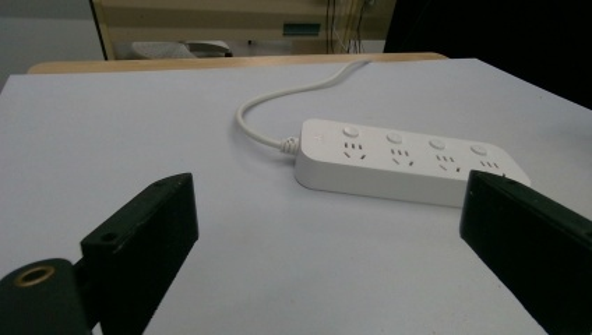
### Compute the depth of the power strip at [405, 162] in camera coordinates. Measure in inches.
10 inches

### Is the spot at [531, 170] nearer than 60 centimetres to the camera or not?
Yes

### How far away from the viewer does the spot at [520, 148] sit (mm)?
370 millimetres

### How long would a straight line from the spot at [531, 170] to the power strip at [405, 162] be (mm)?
183 millimetres

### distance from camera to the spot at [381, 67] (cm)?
53 centimetres

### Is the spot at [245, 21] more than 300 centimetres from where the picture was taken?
No

